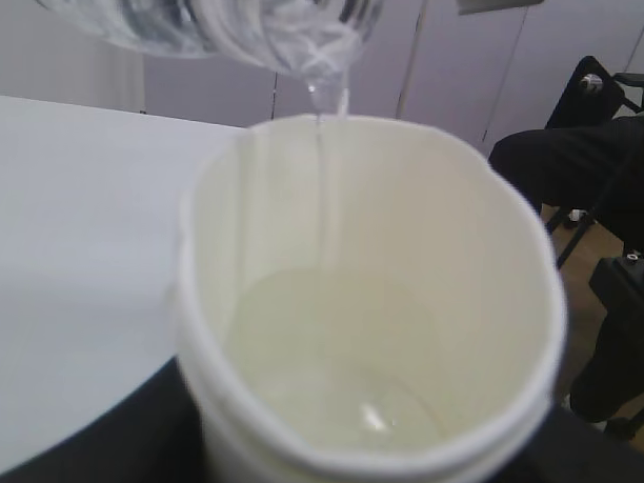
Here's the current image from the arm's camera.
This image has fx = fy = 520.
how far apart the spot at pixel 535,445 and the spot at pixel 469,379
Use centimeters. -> 2.2 centimeters
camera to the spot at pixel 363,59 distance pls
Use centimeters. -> 156.3 centimeters
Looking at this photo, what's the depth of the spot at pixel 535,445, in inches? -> 2.8 inches
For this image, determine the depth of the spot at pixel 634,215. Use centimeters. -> 103.5 centimeters
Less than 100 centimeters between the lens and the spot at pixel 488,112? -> No
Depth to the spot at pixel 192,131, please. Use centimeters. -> 51.5 centimeters
